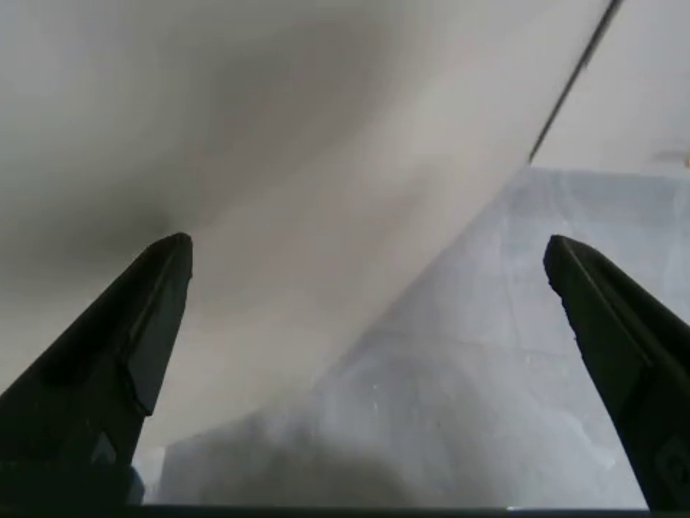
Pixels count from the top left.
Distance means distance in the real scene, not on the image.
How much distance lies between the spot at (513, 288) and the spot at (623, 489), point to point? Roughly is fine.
27 cm
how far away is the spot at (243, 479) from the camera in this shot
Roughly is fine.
67 cm
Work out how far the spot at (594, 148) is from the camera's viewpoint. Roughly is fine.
48 cm
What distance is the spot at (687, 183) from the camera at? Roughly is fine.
62 cm
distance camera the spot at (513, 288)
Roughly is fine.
64 cm
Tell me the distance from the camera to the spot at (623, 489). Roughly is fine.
57 cm
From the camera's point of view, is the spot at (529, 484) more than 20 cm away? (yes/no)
Yes
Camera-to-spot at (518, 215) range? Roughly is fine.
65 cm
